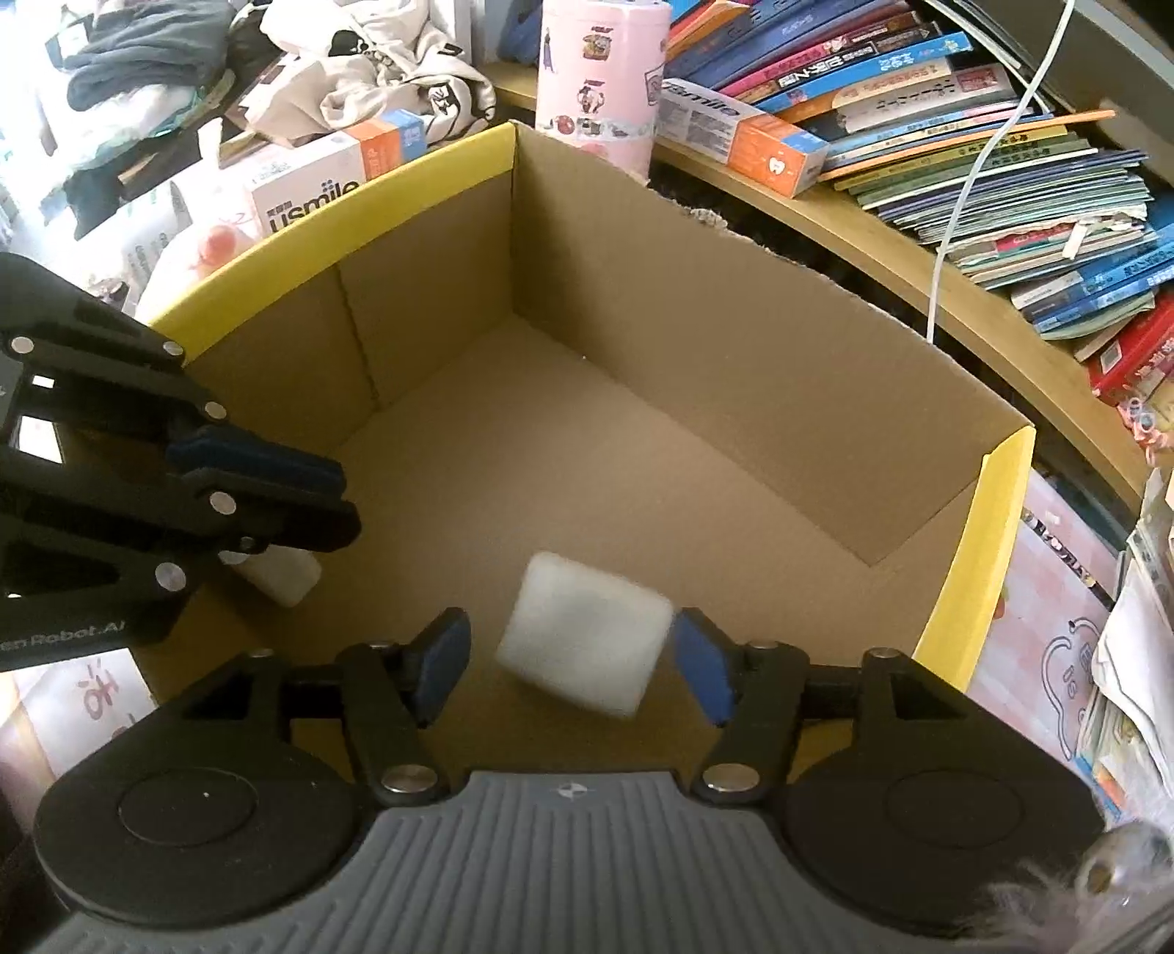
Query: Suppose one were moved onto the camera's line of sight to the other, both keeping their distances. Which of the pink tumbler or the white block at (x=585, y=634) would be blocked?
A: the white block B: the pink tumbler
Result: B
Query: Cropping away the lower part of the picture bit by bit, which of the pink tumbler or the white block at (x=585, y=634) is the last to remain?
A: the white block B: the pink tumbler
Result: B
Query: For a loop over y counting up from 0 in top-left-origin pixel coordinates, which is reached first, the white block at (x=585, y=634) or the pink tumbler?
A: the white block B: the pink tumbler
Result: B
